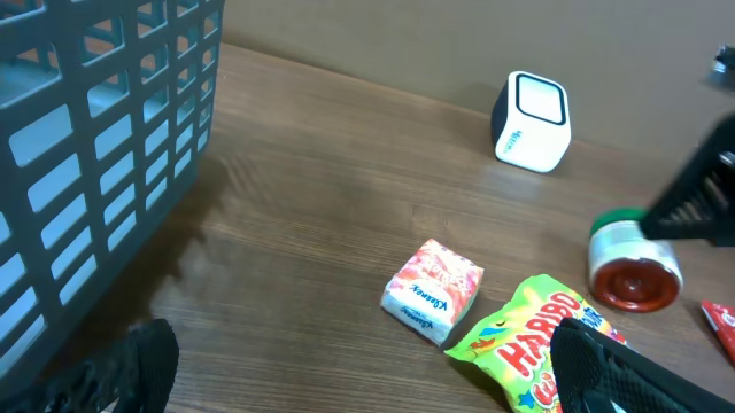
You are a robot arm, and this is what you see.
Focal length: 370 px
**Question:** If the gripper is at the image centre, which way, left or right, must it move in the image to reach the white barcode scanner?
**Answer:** right

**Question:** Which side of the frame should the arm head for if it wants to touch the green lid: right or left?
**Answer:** right

